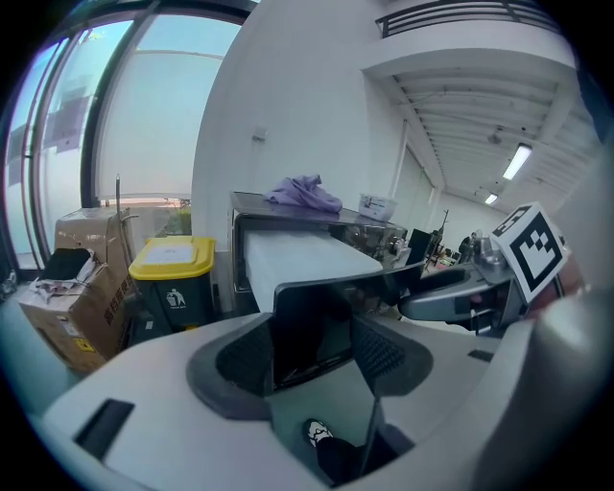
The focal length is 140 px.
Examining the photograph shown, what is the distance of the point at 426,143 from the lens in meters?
2.04

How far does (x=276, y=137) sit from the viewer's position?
83.4cm

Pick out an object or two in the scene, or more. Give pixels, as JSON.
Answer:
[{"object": "panel", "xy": [309, 324]}]

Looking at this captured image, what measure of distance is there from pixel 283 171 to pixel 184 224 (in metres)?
0.88

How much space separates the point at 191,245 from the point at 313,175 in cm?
66.3

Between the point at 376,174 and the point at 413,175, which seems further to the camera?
the point at 413,175

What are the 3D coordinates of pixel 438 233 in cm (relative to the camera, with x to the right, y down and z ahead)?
(308.5, -24.9, 276.1)

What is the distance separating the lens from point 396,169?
5.862 feet

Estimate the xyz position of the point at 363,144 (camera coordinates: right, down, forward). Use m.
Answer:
(0.555, -1.033, 1.270)

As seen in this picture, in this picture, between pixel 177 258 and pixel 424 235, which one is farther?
pixel 424 235

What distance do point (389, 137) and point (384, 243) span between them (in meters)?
1.95

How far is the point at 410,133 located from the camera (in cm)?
177.2

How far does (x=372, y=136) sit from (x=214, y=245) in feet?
5.95

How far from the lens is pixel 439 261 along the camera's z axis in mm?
3794

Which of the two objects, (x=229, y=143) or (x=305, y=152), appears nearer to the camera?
(x=229, y=143)

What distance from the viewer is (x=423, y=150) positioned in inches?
86.04

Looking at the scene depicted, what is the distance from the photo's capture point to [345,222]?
0.965 ft

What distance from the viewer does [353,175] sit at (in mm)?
1355
